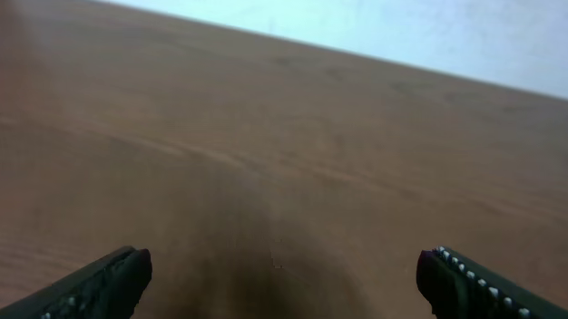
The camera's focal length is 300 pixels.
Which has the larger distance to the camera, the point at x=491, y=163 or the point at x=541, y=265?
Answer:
the point at x=491, y=163
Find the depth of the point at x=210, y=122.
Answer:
33.6cm
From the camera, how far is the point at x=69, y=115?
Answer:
30.7cm
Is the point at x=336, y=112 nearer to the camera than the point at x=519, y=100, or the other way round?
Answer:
the point at x=336, y=112
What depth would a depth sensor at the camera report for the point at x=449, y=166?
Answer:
34.9cm
